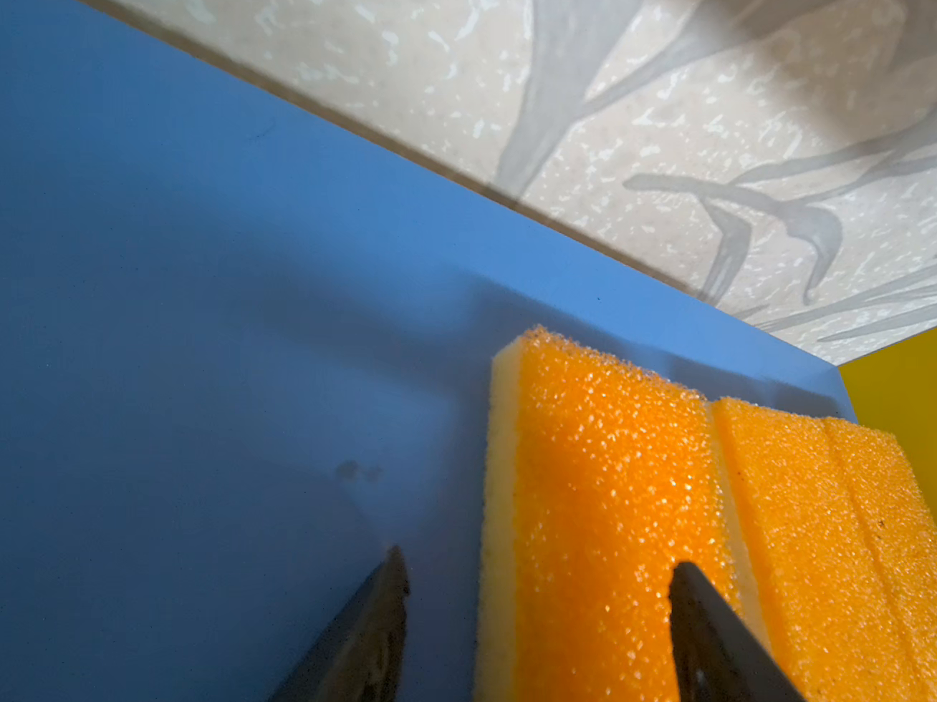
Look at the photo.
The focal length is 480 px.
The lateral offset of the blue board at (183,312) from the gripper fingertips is 7.1 centimeters left.
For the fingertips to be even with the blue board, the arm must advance 2.8 centimeters.
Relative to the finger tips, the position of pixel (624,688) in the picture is lower.
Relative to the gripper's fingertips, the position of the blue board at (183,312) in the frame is higher.
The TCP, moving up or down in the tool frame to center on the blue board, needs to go 4.4 centimeters up.
